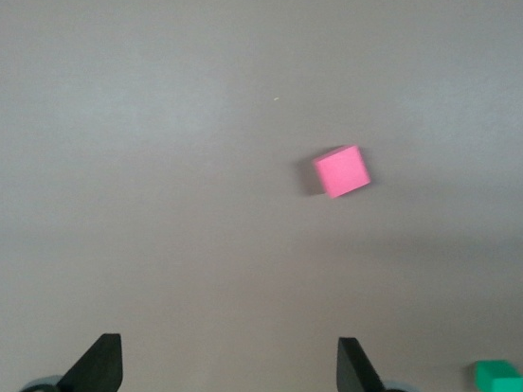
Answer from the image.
**Question:** you need to point at the pink cube - up or down in your camera picture?
**Answer:** To point right at the pink cube, the image-frame shift for the gripper is up.

